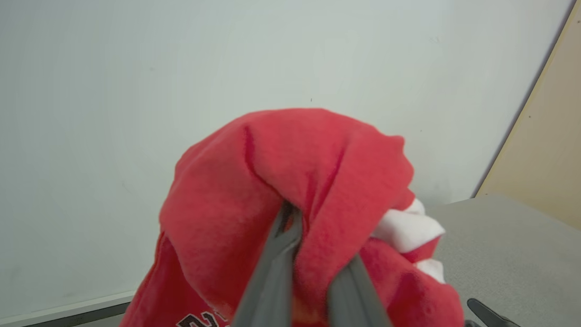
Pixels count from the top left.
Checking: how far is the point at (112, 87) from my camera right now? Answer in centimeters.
46.3cm
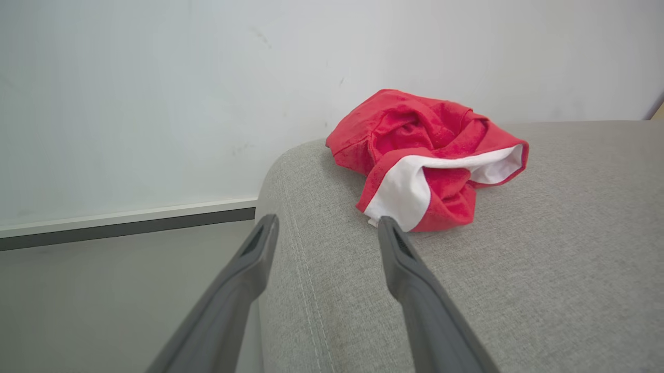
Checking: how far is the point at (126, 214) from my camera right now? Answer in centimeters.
57.7cm
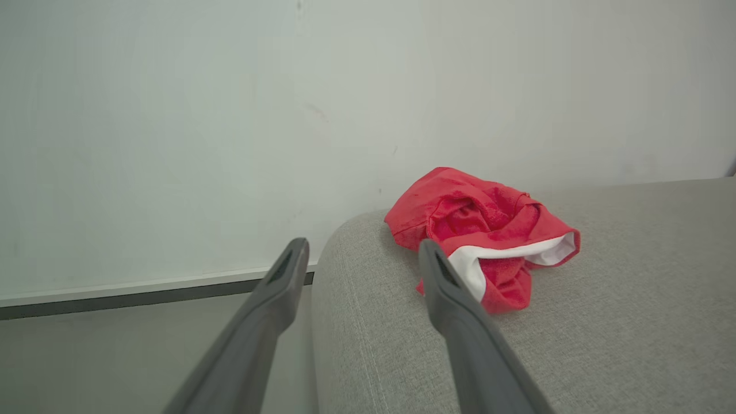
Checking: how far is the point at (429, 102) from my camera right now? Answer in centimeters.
56.0cm
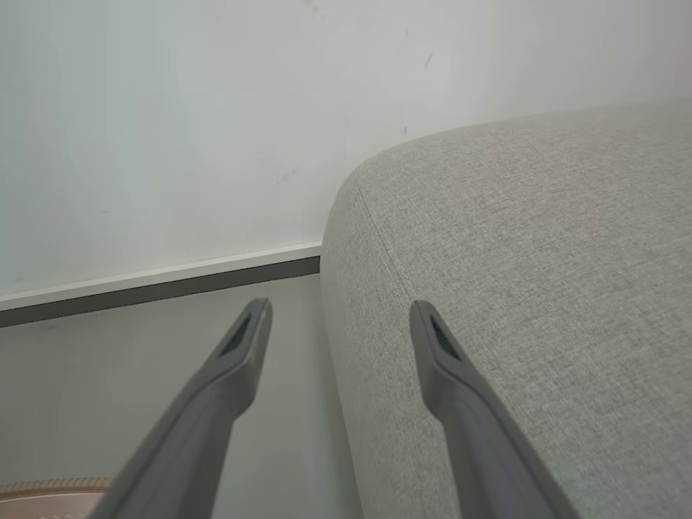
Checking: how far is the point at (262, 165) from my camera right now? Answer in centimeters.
55.2cm
